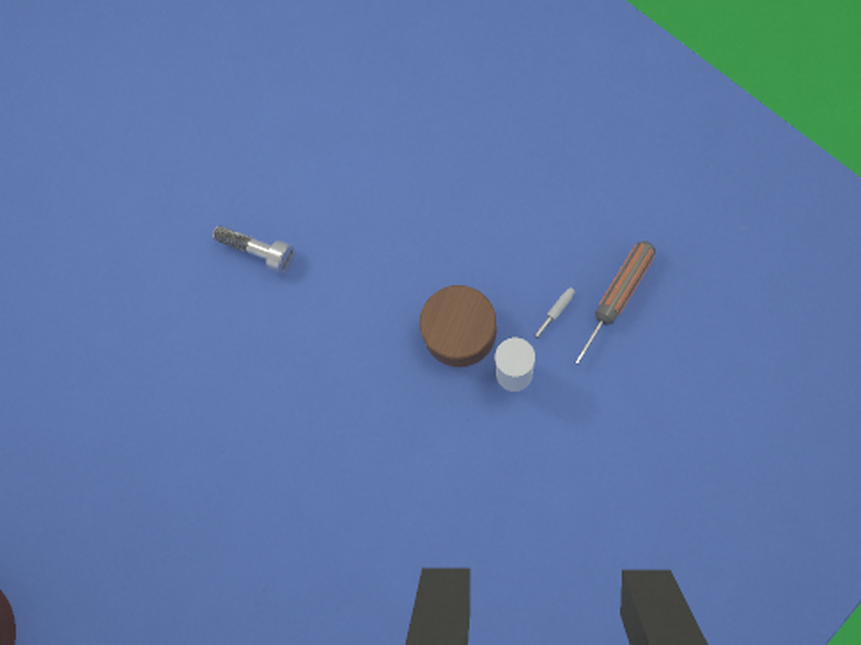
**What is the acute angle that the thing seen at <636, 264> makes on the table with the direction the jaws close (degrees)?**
about 59 deg

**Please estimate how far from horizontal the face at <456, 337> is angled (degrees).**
about 0 deg

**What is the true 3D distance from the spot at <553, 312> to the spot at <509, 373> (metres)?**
about 0.074 m

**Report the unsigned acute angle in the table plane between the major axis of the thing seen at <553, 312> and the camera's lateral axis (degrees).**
about 51 deg

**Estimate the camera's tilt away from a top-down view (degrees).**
about 18 deg

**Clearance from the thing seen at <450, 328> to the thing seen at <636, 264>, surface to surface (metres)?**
about 0.059 m

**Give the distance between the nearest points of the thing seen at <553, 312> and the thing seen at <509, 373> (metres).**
about 0.017 m

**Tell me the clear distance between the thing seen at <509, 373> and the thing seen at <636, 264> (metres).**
about 0.030 m

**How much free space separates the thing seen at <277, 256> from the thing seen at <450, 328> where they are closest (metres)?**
about 0.110 m

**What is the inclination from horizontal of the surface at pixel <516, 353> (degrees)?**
about 0 deg

